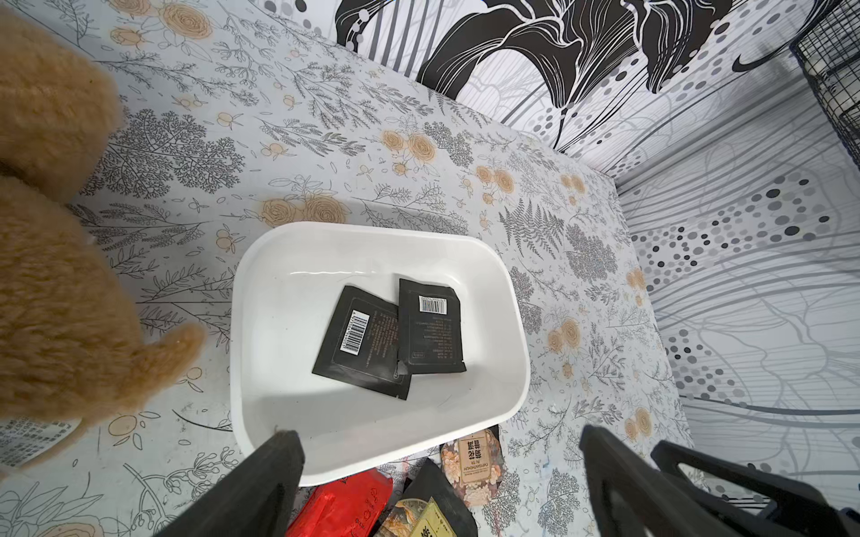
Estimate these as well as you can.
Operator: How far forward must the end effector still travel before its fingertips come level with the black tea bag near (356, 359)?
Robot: 143 millimeters.
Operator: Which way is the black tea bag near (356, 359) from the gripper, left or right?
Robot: Left.
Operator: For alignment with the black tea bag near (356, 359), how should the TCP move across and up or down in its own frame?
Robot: Left by 68 millimeters, then down by 98 millimeters.
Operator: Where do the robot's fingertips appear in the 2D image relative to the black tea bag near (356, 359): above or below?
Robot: Below.
